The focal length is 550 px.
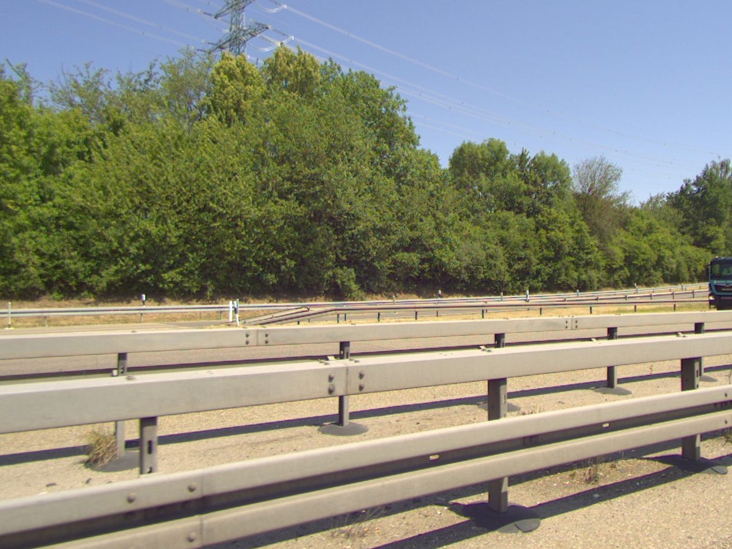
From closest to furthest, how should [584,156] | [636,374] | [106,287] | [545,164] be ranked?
[636,374], [106,287], [545,164], [584,156]

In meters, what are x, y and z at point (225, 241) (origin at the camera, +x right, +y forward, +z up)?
(-8.43, 33.87, 1.91)

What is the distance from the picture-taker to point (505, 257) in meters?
48.9

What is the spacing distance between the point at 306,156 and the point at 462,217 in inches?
568

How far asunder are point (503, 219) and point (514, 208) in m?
4.54

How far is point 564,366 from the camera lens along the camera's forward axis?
11.4ft

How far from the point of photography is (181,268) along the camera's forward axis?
32967mm

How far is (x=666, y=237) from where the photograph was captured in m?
68.8

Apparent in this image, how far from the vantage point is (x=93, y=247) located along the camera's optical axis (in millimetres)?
30358

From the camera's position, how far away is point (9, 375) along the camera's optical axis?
910 cm

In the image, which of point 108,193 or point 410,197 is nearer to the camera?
point 108,193

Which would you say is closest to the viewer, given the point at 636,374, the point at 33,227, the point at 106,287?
the point at 636,374

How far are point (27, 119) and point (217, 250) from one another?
11597mm

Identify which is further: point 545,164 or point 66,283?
point 545,164

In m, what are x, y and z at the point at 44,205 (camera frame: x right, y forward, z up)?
(-16.45, 29.18, 3.42)

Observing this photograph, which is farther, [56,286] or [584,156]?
[584,156]

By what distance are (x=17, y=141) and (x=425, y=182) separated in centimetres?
2812

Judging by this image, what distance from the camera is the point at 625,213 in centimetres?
6545

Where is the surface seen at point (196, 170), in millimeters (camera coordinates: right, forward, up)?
(-9653, 32053, 5726)

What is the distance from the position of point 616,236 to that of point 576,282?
368 inches

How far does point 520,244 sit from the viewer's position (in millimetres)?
50319

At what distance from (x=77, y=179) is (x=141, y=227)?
4.38 meters

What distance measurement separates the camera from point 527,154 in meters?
56.2
